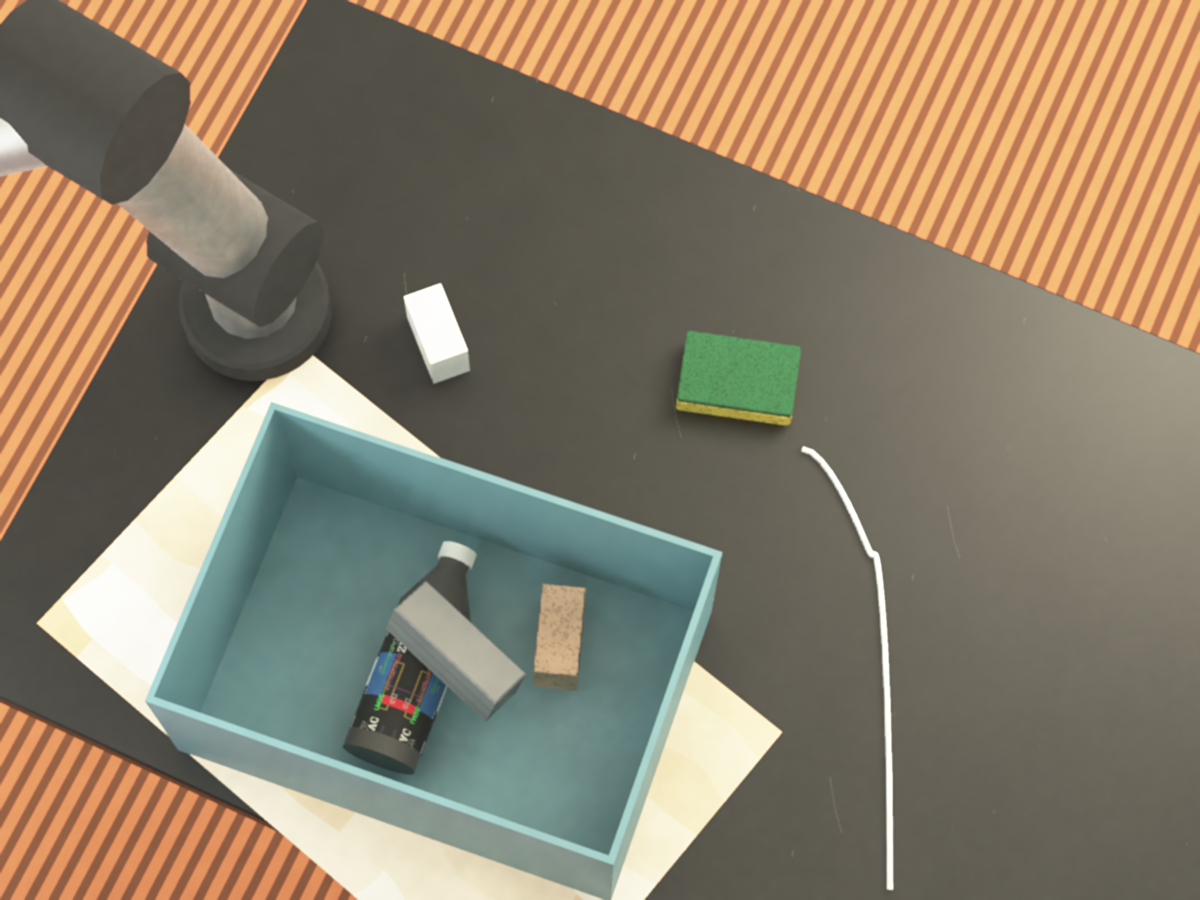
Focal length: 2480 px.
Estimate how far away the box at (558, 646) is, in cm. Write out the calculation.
True size ≈ 8.5 cm
Opposite edges: (554, 688), (564, 586)
Size in pixels = √((564 − 554)² + (688 − 586)²) = 102 px
Depth = focal length × true size ÷ size in pixels = 2480 × 8.5 ÷ 102 = 206.7 cm
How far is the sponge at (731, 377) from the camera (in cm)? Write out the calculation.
True size ≈ 10.0 cm
Opposite edges: (681, 370), (795, 386)
Size in pixels = √((795 − 681)² + (386 − 370)²) = 115 px
Depth = focal length × true size ÷ size in pixels = 2480 × 10.0 ÷ 115 = 215.7 cm
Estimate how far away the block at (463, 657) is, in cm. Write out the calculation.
True size ≈ 11.5 cm
Opposite edges: (403, 601), (507, 699)
Size in pixels = √((507 − 403)² + (699 − 601)²) = 143 px
Depth = focal length × true size ÷ size in pixels = 2480 × 11.5 ÷ 143 = 199.4 cm
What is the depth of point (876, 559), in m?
2.112
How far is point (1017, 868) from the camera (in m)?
2.029
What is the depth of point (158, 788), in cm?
292.4
